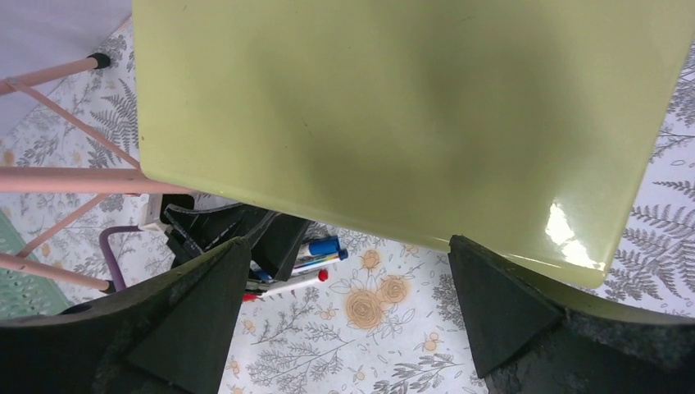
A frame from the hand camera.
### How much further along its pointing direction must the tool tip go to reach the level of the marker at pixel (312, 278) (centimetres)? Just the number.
10.4

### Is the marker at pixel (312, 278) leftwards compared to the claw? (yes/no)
yes

